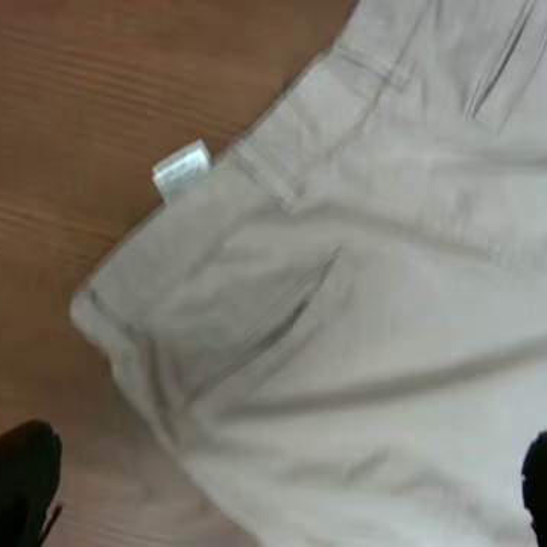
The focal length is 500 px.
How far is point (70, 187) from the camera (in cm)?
31.3
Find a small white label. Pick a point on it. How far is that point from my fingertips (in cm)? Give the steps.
Where the fingertips would meet: pixel (289, 450), depth ≈ 9.5 cm
Small white label: pixel (180, 169), depth ≈ 31.4 cm
Forward = object depth - fingertip depth = 31.4 - 9.5 = 21.9 cm
Right of the fingertips ≈ -7.2 cm
Down from the fingertips ≈ -10.1 cm
Straight-line distance = √(forward² + right² + down²) = √(21.9² + (-7.2)² + (-10.1)²) = 25.2 cm
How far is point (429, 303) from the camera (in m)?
0.33
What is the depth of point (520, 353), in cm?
32.9
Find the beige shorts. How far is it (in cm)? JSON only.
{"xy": [439, 275], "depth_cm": 32.4}
